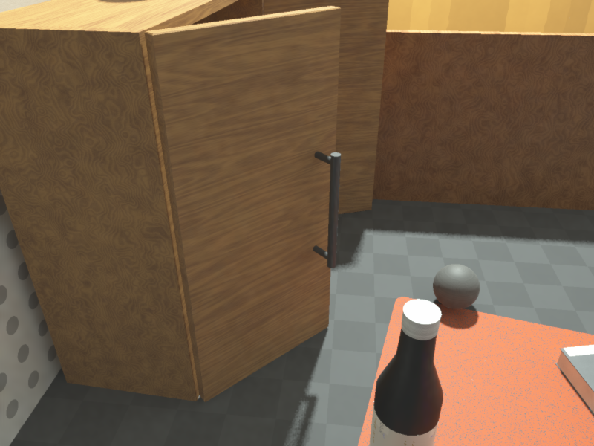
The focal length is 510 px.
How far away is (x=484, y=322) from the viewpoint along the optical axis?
0.734 metres

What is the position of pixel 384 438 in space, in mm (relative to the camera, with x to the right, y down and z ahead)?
(80, 196, 459)

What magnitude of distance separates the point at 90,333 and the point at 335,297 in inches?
14.10

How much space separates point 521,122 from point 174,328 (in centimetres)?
73.6

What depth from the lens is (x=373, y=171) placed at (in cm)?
96.8

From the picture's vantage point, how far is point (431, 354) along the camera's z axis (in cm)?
41.7

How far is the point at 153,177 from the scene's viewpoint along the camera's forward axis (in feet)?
1.513

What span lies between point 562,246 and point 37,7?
2.865 ft

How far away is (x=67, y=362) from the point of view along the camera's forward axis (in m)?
0.620

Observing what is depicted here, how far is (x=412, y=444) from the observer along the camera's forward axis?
448 millimetres

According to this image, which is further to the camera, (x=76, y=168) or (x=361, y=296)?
(x=361, y=296)

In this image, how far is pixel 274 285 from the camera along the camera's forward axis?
1.997 ft

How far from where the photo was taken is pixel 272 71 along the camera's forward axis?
48.1 cm

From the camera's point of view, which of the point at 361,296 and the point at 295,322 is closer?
the point at 295,322

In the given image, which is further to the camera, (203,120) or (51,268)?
(51,268)

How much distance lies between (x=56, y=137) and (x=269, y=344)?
1.153ft

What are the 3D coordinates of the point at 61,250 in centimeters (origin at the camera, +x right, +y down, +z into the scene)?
(-24.6, 2.8, 52.7)

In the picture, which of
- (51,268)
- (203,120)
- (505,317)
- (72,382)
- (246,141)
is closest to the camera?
(203,120)

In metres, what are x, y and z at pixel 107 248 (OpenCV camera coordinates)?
(-0.193, 0.026, 0.515)

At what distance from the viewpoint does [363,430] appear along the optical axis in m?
0.580

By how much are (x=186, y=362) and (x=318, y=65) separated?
1.182 ft

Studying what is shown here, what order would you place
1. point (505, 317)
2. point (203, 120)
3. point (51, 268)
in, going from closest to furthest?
point (203, 120) → point (51, 268) → point (505, 317)

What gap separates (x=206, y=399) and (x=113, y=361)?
12.1 cm
